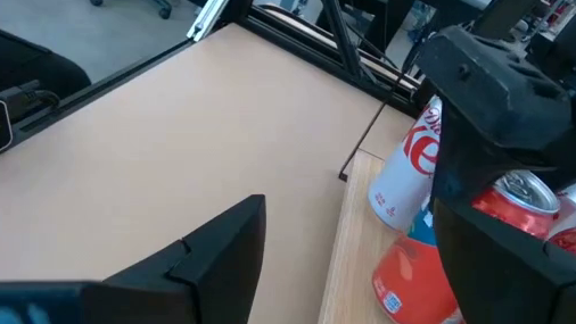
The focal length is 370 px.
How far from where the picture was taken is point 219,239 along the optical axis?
7.7 cm

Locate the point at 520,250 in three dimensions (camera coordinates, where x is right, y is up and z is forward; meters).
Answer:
(0.045, -0.017, 0.068)

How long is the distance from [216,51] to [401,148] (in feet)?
1.130

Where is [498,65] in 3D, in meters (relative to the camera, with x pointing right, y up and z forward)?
(0.076, 0.035, 0.127)

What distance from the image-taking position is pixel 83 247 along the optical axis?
0.896 ft

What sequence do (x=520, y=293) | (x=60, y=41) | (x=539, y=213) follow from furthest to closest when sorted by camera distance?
(x=60, y=41), (x=539, y=213), (x=520, y=293)

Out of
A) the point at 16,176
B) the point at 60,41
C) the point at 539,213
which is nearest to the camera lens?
the point at 539,213

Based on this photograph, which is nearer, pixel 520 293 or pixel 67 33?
pixel 520 293

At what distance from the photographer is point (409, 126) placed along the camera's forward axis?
60.3 centimetres

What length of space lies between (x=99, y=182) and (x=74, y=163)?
1.12 inches

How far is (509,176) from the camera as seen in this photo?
0.661 ft

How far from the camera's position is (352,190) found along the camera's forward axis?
0.351 metres

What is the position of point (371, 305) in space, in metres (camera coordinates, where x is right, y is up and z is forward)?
(0.060, -0.103, 0.265)

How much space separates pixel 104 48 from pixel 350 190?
180.8 centimetres

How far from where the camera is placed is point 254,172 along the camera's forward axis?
390mm

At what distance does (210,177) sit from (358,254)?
158 millimetres

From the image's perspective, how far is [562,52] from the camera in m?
0.169

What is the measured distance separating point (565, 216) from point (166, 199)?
0.322 metres

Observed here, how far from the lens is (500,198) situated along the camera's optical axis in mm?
187

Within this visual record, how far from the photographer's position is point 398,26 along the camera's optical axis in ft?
3.285

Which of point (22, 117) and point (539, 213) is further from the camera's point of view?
point (22, 117)

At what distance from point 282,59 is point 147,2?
2.045 meters

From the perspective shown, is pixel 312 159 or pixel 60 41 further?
pixel 60 41
